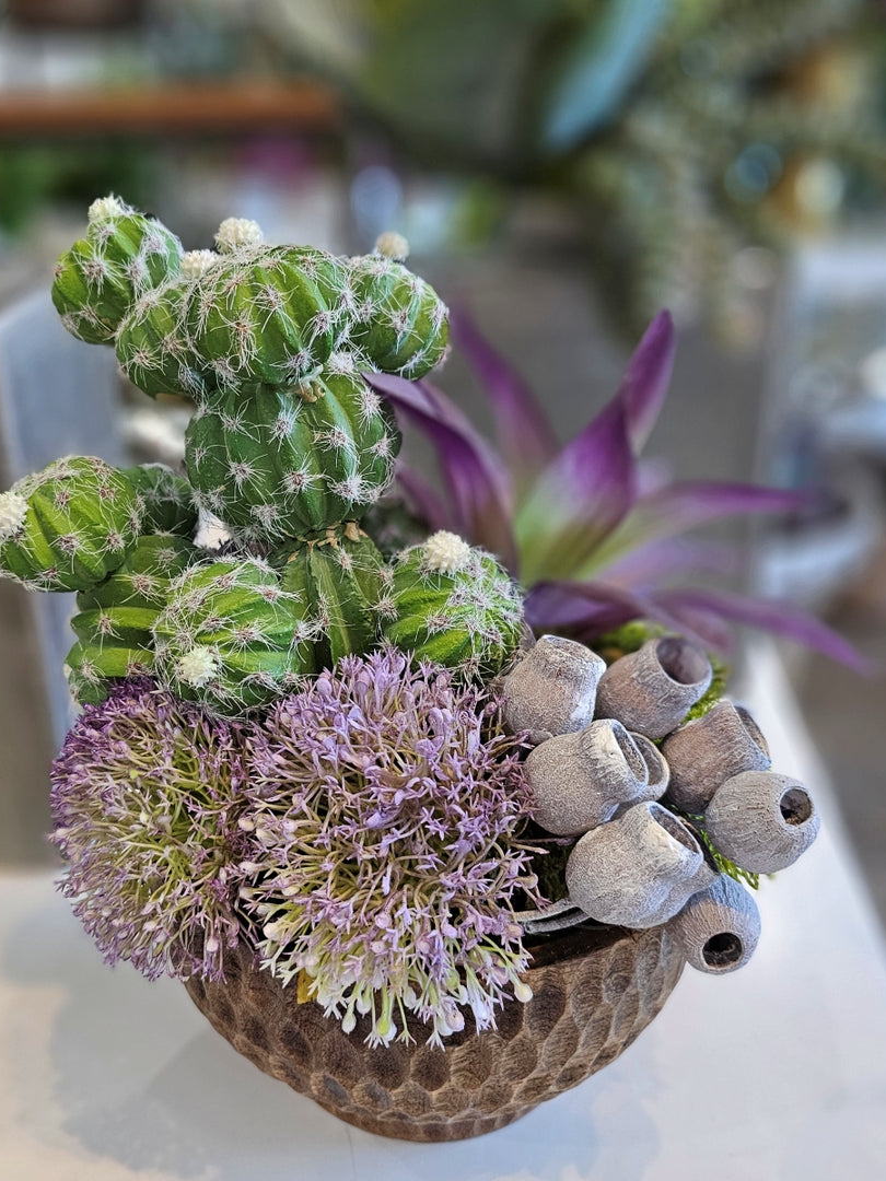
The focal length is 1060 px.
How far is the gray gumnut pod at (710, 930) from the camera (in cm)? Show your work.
Edges: (687, 961), (753, 896)
Physical span ≈ 2.7 cm
Span in the image = √((753 - 687)² + (961 - 896)²) = 93 px
Depth = focal length · physical span / span in the image = 1060 · 2.7 / 93 = 30.8 cm
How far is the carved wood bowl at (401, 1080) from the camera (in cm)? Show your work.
Edges: (191, 1000), (684, 968)
Physical span ≈ 14.8 cm
Span in the image = √((684 - 191)² + (1000 - 968)²) = 494 px
Depth = focal length · physical span / span in the image = 1060 · 14.8 / 494 = 31.8 cm
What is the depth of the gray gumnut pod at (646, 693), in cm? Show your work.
Edges: (694, 643), (626, 728)
Physical span ≈ 3.3 cm
Span in the image = √((694 - 626)² + (728 - 643)²) = 109 px
Depth = focal length · physical span / span in the image = 1060 · 3.3 / 109 = 32.1 cm
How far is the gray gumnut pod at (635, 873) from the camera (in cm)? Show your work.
Edges: (567, 865), (702, 865)
Physical span ≈ 3.7 cm
Span in the image = 702 - 567 = 135 px
Depth = focal length · physical span / span in the image = 1060 · 3.7 / 135 = 29.1 cm
